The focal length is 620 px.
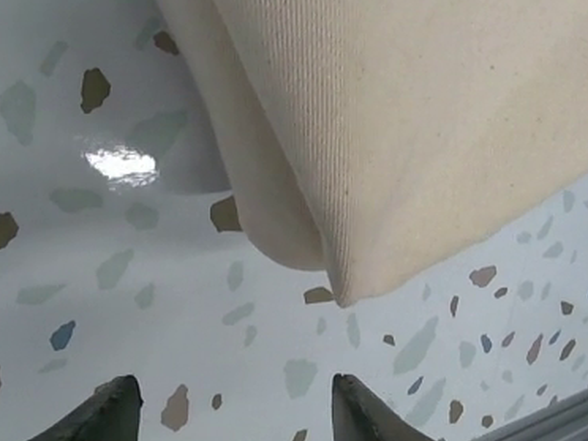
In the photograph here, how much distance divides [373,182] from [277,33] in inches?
1.54

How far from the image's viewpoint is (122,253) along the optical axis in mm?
198

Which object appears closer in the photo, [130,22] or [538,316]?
[130,22]

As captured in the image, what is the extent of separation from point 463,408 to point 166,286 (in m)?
0.22

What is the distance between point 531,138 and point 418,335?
0.514 feet

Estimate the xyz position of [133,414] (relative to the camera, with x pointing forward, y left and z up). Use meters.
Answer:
(0.131, 0.035, -0.043)

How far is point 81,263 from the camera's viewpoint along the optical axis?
191 millimetres

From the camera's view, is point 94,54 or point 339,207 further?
point 94,54

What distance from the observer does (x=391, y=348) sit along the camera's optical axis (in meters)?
0.29

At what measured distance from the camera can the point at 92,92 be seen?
17.7 centimetres

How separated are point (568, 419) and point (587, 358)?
54 mm

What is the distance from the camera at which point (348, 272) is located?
143 millimetres

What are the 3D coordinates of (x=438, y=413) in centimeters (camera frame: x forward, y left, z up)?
(33.8, -8.1, -10.8)

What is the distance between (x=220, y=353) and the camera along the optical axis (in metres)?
0.23

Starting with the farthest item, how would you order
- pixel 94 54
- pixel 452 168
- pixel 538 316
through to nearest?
pixel 538 316, pixel 94 54, pixel 452 168

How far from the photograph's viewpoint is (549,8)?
15.3 cm

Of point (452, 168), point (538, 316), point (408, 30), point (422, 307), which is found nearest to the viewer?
point (408, 30)

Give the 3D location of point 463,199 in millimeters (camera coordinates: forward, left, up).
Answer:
(161, -43, 5)

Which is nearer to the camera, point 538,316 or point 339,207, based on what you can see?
point 339,207

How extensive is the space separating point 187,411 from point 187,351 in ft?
0.09

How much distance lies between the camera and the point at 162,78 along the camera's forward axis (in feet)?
0.62

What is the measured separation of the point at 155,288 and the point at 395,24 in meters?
0.13

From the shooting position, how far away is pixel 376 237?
14.4 centimetres
